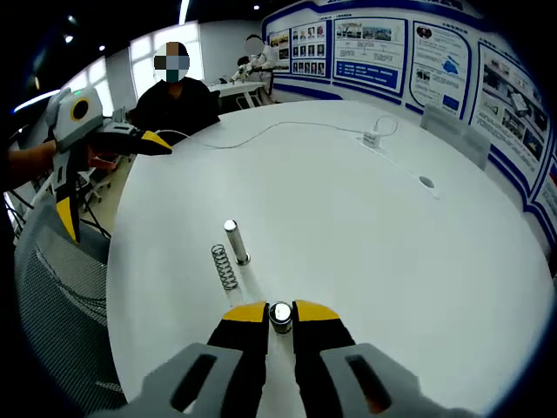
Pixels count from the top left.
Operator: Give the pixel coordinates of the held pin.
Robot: (x=280, y=314)
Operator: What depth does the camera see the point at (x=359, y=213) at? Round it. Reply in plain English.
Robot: The distance between the camera and the point at (x=359, y=213) comes out to 0.24 metres.
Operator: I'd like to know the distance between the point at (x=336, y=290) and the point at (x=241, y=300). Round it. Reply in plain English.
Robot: Measured in 3D, the distance from the point at (x=336, y=290) to the point at (x=241, y=300) is 0.09 metres.
